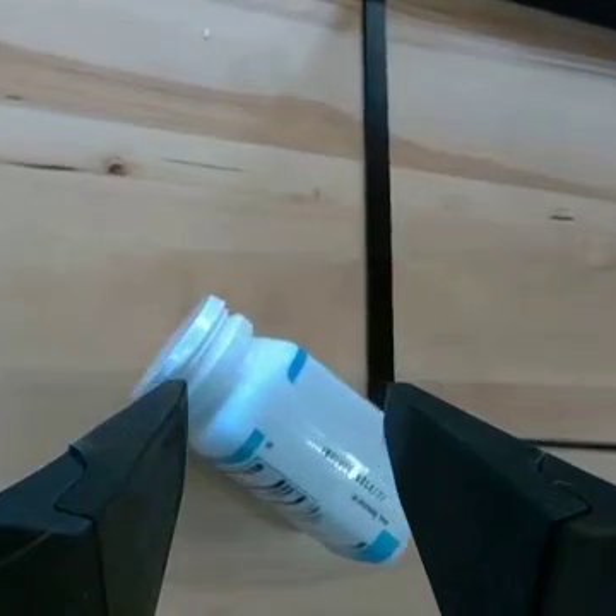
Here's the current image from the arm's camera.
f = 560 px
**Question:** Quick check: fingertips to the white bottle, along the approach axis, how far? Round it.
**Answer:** 0.03 m

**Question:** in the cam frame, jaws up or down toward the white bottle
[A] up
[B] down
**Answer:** [B] down

